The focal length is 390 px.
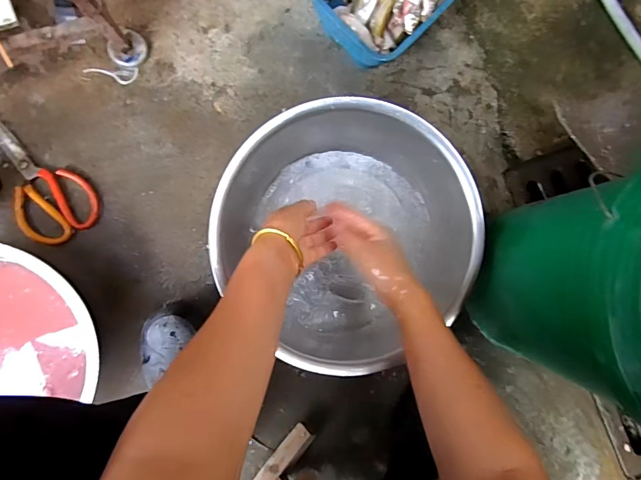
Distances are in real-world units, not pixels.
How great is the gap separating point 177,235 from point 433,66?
518mm

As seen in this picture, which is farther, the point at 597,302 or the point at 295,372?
the point at 295,372

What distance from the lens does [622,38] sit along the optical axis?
0.665 metres

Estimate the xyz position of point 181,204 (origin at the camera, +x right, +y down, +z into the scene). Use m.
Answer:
(-0.216, -0.056, 0.623)

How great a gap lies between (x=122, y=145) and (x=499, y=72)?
64.2 cm

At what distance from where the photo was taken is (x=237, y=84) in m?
0.636

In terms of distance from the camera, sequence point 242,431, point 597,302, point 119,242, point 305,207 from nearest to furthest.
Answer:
1. point 242,431
2. point 597,302
3. point 305,207
4. point 119,242

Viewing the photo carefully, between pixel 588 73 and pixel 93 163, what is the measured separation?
855mm

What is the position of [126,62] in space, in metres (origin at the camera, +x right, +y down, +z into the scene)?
(-0.296, -0.275, 0.616)

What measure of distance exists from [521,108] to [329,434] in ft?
2.165

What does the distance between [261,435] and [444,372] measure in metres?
0.368

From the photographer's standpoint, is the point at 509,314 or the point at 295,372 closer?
the point at 509,314

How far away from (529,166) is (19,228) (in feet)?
2.781

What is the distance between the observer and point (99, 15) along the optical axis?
0.524m

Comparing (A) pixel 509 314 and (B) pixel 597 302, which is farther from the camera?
(A) pixel 509 314

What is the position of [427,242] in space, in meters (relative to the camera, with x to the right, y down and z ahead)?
(0.173, 0.004, 0.609)

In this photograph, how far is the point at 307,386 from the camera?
2.116 feet

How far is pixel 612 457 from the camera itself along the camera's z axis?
672 mm

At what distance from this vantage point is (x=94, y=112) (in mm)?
618

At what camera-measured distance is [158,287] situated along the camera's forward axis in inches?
24.40

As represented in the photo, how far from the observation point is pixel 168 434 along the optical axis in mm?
257

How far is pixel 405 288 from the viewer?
441mm

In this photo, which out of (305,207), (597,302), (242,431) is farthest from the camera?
(305,207)
